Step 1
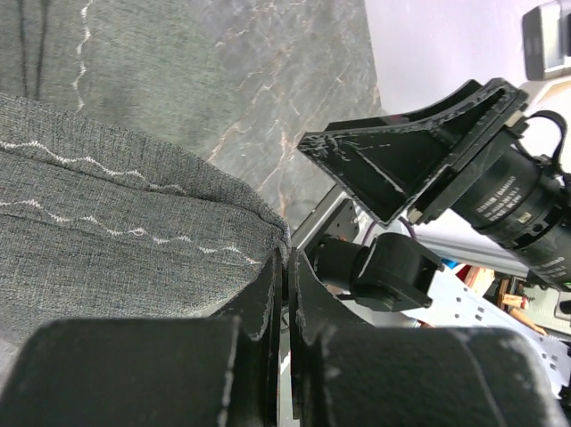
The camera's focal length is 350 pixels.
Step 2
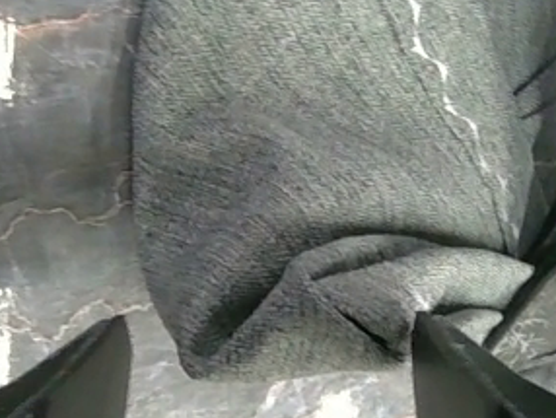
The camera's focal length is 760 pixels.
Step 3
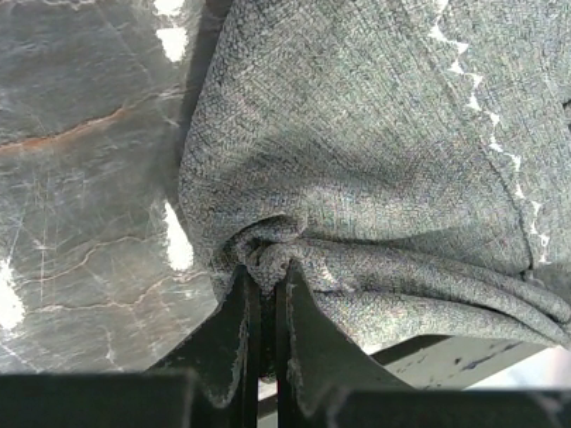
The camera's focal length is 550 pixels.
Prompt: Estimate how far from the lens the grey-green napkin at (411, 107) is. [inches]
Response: 5.8 in

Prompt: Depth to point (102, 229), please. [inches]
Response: 5.3 in

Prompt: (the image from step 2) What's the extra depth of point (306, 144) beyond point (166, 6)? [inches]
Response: 1.4 in

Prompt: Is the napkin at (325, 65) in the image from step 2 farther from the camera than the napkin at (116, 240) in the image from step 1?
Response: Yes

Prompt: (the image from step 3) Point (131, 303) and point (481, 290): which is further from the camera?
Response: Point (481, 290)

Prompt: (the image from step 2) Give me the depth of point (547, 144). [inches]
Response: 9.8 in

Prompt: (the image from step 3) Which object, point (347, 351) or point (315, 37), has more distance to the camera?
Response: Point (315, 37)

